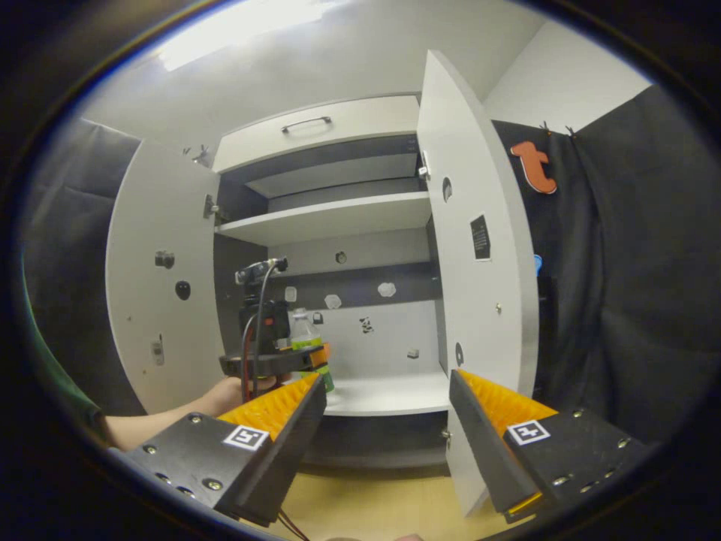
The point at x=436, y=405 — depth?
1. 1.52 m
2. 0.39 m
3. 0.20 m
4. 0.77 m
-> 2. 0.39 m
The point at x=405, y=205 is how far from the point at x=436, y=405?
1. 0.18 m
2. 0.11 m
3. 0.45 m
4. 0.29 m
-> 3. 0.45 m
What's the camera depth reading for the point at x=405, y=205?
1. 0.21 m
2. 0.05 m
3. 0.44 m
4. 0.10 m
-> 3. 0.44 m
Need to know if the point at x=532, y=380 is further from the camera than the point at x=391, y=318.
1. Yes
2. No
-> 2. No
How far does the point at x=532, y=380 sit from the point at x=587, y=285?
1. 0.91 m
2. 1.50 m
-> 1. 0.91 m
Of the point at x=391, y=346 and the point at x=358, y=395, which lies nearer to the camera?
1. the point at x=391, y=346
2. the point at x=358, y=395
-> 2. the point at x=358, y=395
